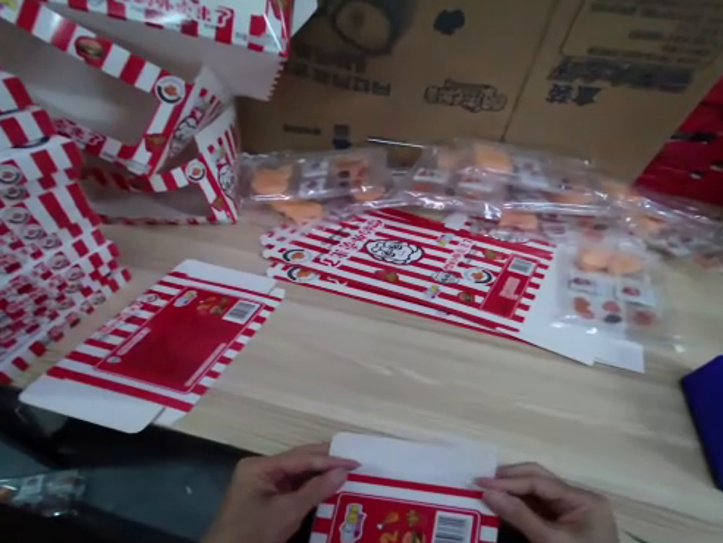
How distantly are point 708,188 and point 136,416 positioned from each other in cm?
98.1

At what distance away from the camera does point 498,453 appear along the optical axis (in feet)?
1.192

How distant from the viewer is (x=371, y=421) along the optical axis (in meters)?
0.397

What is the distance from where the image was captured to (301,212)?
0.694m

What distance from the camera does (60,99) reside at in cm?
60.0

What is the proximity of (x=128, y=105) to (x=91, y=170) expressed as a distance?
0.150 m

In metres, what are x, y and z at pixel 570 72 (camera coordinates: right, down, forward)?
(0.269, -0.334, 0.641)

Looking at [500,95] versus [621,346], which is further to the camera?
[500,95]

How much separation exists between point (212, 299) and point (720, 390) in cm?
52.7

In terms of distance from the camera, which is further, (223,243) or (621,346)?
(223,243)

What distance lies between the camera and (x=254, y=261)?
1.956 feet

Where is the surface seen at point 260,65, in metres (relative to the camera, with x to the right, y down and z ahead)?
(-0.115, -0.306, 0.570)

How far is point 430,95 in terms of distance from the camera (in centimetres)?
70.8

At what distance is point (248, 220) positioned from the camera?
0.678 meters

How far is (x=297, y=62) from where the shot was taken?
0.716 metres

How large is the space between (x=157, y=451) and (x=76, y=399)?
0.726m

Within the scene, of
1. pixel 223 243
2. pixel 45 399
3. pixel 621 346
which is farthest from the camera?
pixel 223 243

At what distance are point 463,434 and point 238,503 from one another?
0.674 ft

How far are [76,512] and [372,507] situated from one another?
3.196ft

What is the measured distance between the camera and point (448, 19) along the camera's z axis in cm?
62.9

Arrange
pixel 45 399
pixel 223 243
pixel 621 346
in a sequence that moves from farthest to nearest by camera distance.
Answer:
pixel 223 243 → pixel 621 346 → pixel 45 399

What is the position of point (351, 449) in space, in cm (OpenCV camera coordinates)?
(-0.8, 18.5, 33.9)
